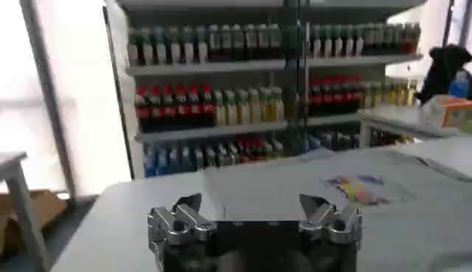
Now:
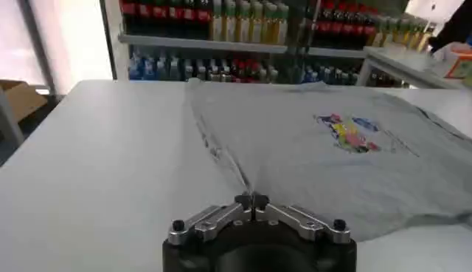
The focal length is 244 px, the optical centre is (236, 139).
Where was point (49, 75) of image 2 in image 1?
[71, 178]
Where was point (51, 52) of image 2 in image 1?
[74, 158]
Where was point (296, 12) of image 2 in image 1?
[289, 91]
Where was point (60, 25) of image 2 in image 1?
[84, 134]
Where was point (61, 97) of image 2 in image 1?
[81, 200]
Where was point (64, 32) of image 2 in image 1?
[86, 139]
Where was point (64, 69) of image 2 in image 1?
[84, 172]
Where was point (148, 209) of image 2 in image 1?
out of view
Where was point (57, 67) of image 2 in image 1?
[79, 171]
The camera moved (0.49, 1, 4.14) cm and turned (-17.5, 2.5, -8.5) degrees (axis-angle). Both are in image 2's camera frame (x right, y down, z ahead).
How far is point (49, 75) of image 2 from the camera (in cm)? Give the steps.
Same point in image 1: (71, 178)
Lens distortion: small
Without the rotation = (71, 178) rotated by (17.5, -2.5, 8.5) degrees = (54, 76)
Disparity in x = 54 - 49 = 5 px, too small to triangulate
Depth by eye: about 175.4 cm
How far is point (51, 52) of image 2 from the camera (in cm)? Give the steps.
Same point in image 1: (74, 158)
Lens distortion: small
Without the rotation = (74, 158) rotated by (17.5, -2.5, 8.5) degrees = (56, 55)
Disparity in x = 56 - 51 = 5 px, too small to triangulate
Depth by eye: about 170.2 cm
